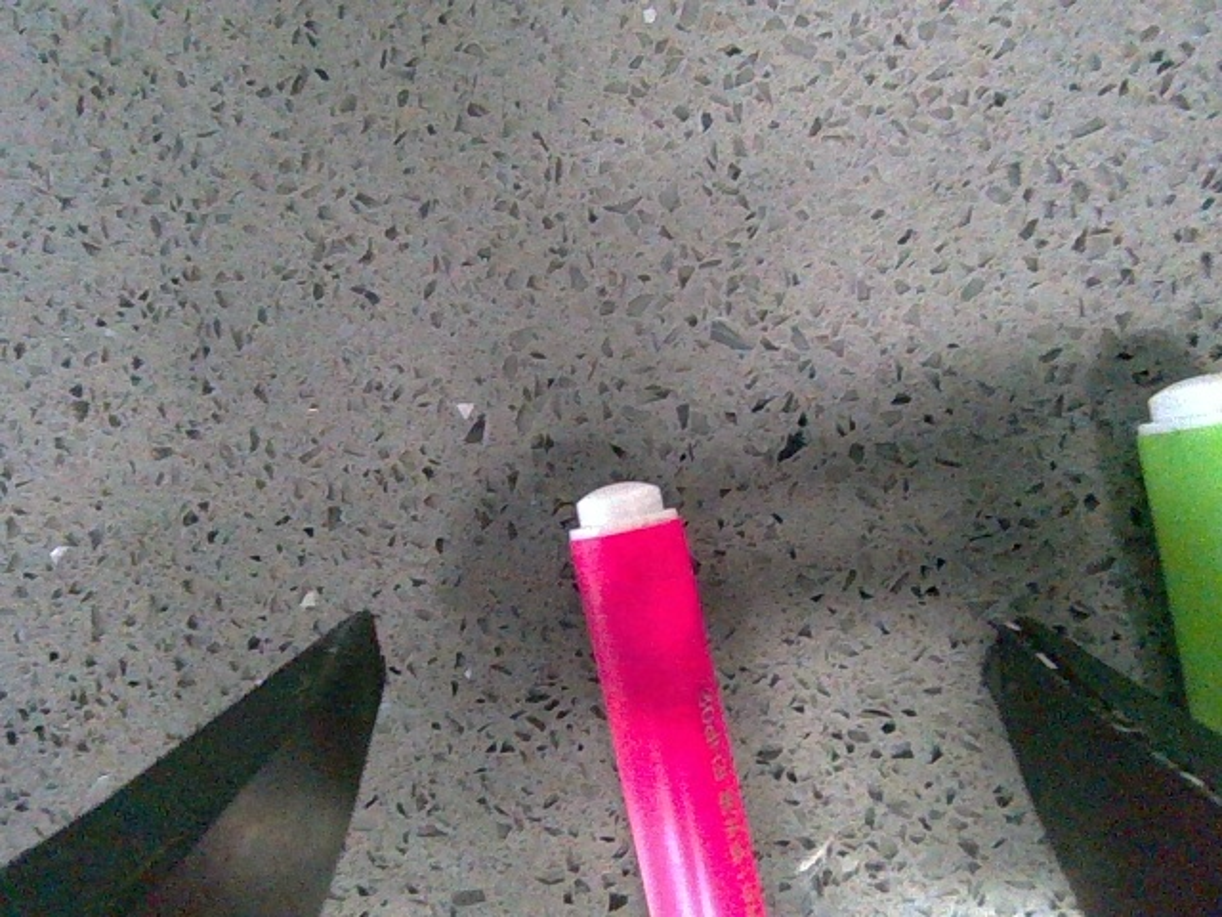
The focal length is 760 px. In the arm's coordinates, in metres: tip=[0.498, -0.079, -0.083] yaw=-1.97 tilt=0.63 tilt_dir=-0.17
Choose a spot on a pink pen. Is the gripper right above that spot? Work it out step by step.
Pink pen: at (663, 707)
Going straight down, the gripper lands at: (672, 635)
Offset right in the image: about -0.001 m
Offset up in the image: about -0.009 m
Image right, in the arm's axes = (cos(yaw), sin(yaw)) = (cos(-1.97), sin(-1.97)) = (-0.389, -0.921)
Image up, in the arm's axes = (-sin(yaw), cos(yaw)) = (0.921, -0.389)
Move = offset right * image right + offset up * image up = -0.001 * (-0.389, -0.921) + (-0.009) * (0.921, -0.389) = (-0.008, 0.004) m
Target = tip + move = (0.498, -0.079) + (-0.008, 0.004) = (0.490, -0.075) m
Distance to move = sqrt((-0.008)^2 + 0.004^2) = 0.009 m
Lined up (within 0.02 m)? 0.009 < 0.02, so yes
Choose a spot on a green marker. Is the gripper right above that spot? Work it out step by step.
Green marker: at (1194, 554)
Going straight down, the gripper lands at: (672, 635)
Offset right in the image: about 0.064 m
Offset up in the image: about 0.013 m
Image right, in the arm's axes = (cos(yaw), sin(yaw)) = (cos(-1.97), sin(-1.97)) = (-0.389, -0.921)
Image up, in the arm's axes = (-sin(yaw), cos(yaw)) = (0.921, -0.389)
Move = offset right * image right + offset up * image up = 0.064 * (-0.389, -0.921) + 0.013 * (0.921, -0.389) = (-0.013, -0.064) m
Target = tip + move = (0.498, -0.079) + (-0.013, -0.064) = (0.485, -0.143) m
Distance to move = sqrt((-0.013)^2 + (-0.064)^2) = 0.065 m
Lined up (within 0.02 m)? 0.065 >= 0.02, so no
